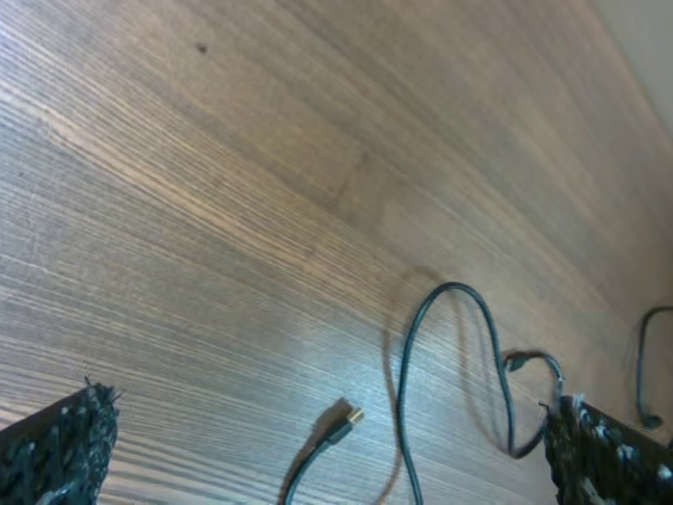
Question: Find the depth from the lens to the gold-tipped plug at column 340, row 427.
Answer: Roughly 32.5 cm.

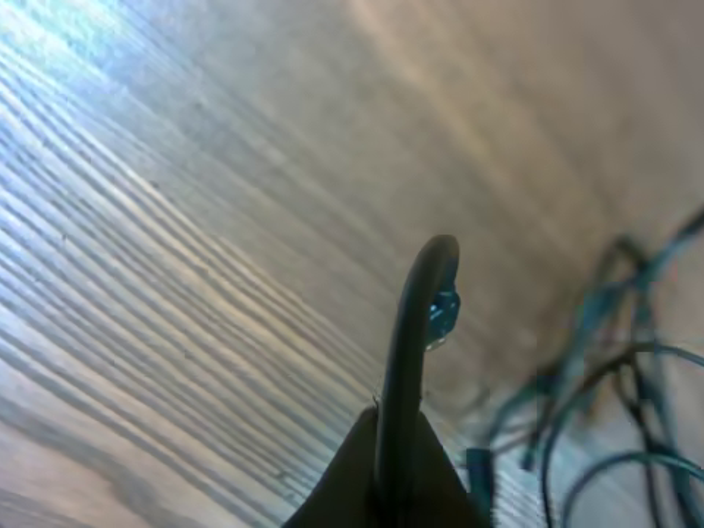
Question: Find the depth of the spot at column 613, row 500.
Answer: Roughly 35.3 cm.

